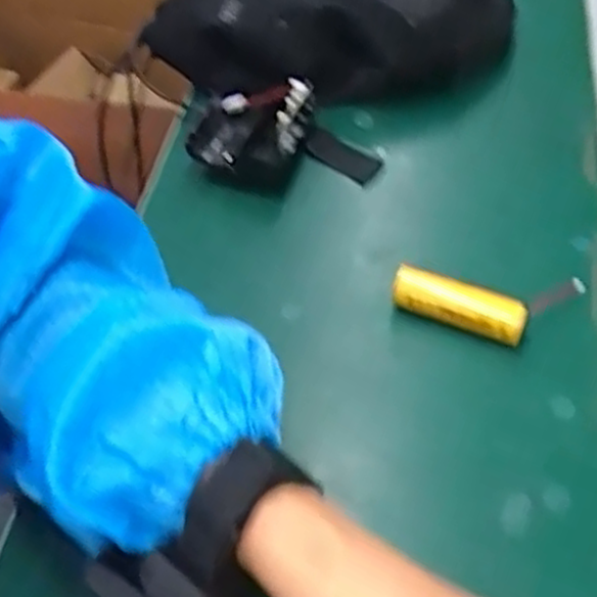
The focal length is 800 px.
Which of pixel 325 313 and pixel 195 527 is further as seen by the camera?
pixel 325 313

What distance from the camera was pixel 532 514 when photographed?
15.28 inches

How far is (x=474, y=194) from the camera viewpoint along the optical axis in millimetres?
520

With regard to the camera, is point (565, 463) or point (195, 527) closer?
point (195, 527)

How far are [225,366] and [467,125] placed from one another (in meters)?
0.319

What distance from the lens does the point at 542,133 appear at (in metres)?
0.548

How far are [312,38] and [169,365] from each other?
12.86 inches

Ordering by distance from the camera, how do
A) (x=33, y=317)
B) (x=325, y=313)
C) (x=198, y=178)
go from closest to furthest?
(x=33, y=317), (x=325, y=313), (x=198, y=178)

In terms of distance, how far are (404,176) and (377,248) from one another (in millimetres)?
67

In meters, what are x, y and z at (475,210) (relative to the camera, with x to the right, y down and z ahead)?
(0.115, -0.057, 0.513)

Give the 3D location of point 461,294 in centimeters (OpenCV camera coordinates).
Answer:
(9.1, -0.2, 44.6)

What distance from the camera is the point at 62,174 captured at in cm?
36.4

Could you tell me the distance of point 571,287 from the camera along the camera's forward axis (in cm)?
46.8

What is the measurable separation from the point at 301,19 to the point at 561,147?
20.2 cm

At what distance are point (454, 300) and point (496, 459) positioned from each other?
0.090 metres

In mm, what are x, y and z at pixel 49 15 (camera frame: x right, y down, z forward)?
(-438, -498, 1397)

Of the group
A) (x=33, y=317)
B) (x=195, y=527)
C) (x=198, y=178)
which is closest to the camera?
(x=195, y=527)

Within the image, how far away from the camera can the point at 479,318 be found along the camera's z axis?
0.441m

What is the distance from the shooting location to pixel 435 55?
576mm

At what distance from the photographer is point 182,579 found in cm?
29.1

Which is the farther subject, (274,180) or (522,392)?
(274,180)

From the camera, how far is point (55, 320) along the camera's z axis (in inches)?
13.51

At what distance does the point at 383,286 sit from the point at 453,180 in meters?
0.099
